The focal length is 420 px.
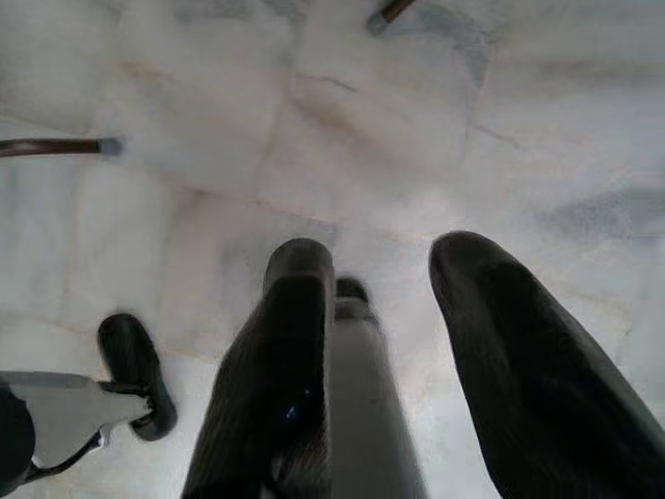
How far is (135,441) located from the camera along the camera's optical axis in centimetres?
64.0

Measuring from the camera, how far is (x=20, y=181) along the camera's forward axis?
2.119 ft

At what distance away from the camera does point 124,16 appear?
25.12 inches

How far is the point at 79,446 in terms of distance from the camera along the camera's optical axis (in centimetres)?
41.1

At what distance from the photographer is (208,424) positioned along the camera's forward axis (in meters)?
0.065

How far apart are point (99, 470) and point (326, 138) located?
2.016 ft

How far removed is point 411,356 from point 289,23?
53.5 cm

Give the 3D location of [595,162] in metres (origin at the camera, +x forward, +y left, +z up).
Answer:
(0.633, -0.396, 0.124)

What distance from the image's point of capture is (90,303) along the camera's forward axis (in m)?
0.643

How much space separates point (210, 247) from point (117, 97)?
0.888ft

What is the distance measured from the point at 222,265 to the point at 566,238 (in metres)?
0.523

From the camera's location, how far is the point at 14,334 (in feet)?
2.112

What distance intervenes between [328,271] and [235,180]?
0.578 m

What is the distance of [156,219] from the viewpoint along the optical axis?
2.101ft

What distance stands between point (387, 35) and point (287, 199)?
0.286 metres

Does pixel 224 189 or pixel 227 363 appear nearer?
pixel 227 363

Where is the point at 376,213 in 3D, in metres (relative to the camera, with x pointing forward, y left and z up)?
(0.636, -0.066, 0.047)

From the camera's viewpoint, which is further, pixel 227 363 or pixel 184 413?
pixel 184 413

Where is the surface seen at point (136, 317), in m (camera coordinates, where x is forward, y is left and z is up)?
(0.634, 0.297, -0.110)

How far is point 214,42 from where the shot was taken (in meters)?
0.636
